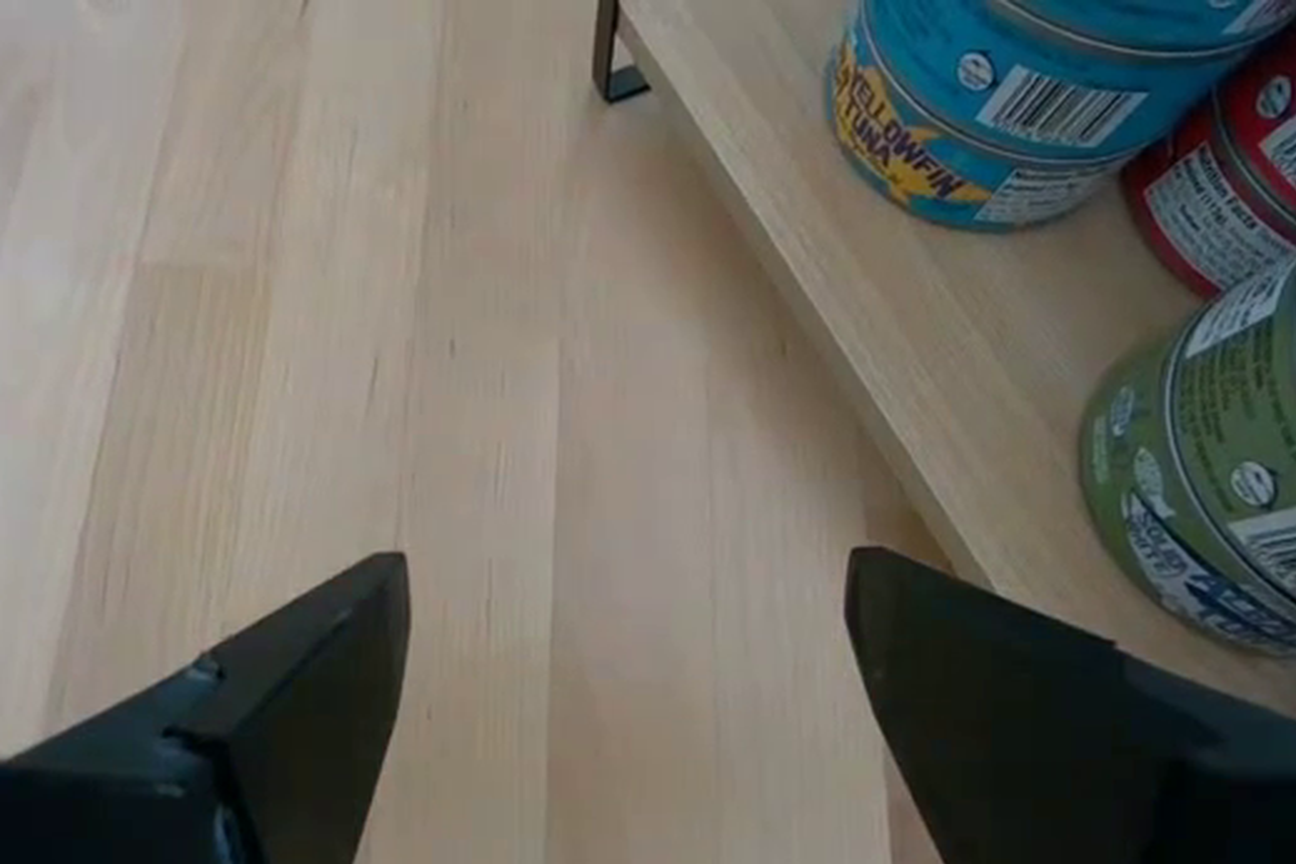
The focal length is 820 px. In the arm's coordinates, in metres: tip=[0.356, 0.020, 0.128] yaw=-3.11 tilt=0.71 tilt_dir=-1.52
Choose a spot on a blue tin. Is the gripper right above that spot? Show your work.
Blue tin: at (1070, 98)
Spot straight below the gripper: (595, 675)
Gap right in the image ~ 0.101 m
Gap up in the image ~ 0.112 m
Image right, in the arm's axes = (cos(yaw), sin(yaw)) = (cos(-3.11), sin(-3.11)) = (-1.000, -0.032)
Image up, in the arm's axes = (-sin(yaw), cos(yaw)) = (0.032, -1.000)
Move = gap right * image right + gap up * image up = 0.101 * (-1.000, -0.032) + 0.112 * (0.032, -1.000) = (-0.097, -0.115) m
New position = tip + move = (0.356, 0.020) + (-0.097, -0.115) = (0.259, -0.095) m
Distance to move = sqrt((-0.097)**2 + (-0.115)**2) = 0.150 m
Lined up (within 0.02 m)? 0.150 >= 0.02, so no
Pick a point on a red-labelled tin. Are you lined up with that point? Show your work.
Red-labelled tin: at (1219, 228)
Spot straight below the gripper: (595, 675)
Gap right in the image ~ 0.155 m
Gap up in the image ~ 0.102 m
Image right, in the arm's axes = (cos(yaw), sin(yaw)) = (cos(-3.11), sin(-3.11)) = (-1.000, -0.032)
Image up, in the arm's axes = (-sin(yaw), cos(yaw)) = (0.032, -1.000)
Move = gap right * image right + gap up * image up = 0.155 * (-1.000, -0.032) + 0.102 * (0.032, -1.000) = (-0.152, -0.107) m
New position = tip + move = (0.356, 0.020) + (-0.152, -0.107) = (0.204, -0.087) m
Distance to move = sqrt((-0.152)**2 + (-0.107)**2) = 0.186 m
Lined up (within 0.02 m)? 0.186 >= 0.02, so no
